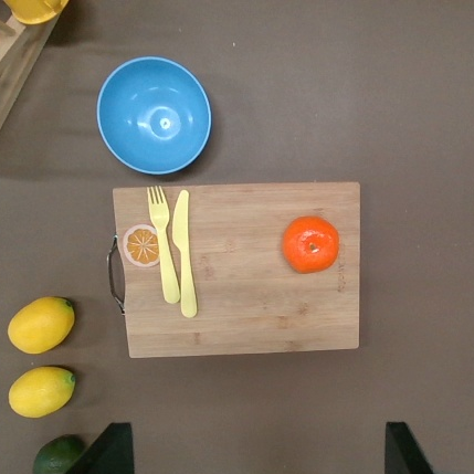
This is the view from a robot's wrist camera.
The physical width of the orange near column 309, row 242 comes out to 7.2 centimetres.
